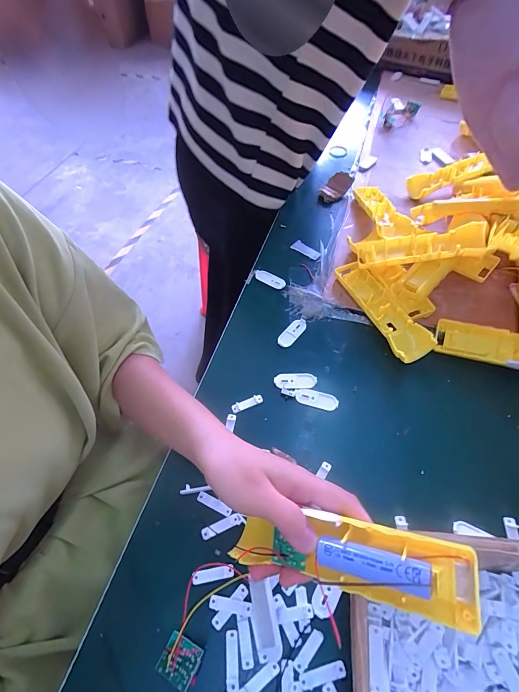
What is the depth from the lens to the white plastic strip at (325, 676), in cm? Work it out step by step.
Opposite edges: (299, 685), (345, 667)
Real size across the line of sight ~ 3.9 cm
Size in the image = sqrt((345 - 299)**2 + (685 - 667)**2) = 49 px
Focal length ~ 330 px
Depth = focal length * real size / size in the image = 330 * 3.9 / 49 = 26.3 cm
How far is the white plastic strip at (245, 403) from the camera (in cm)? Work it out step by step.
Opposite edges: (231, 410), (262, 397)
Real size across the line of sight ~ 3.9 cm
Size in the image = sqrt((262 - 231)**2 + (410 - 397)**2) = 34 px
Depth = focal length * real size / size in the image = 330 * 3.9 / 34 = 37.9 cm
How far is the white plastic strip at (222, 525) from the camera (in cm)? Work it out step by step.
Opposite edges: (201, 535), (243, 516)
Real size across the line of sight ~ 4.5 cm
Size in the image = sqrt((243 - 201)**2 + (535 - 516)**2) = 46 px
Depth = focal length * real size / size in the image = 330 * 4.5 / 46 = 32.3 cm
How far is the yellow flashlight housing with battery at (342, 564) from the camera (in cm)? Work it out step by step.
Opposite edges: (245, 522), (479, 595)
Real size across the line of sight ~ 16.2 cm
Size in the image = sqrt((479 - 245)**2 + (595 - 522)**2) = 245 px
Depth = focal length * real size / size in the image = 330 * 16.2 / 245 = 21.8 cm
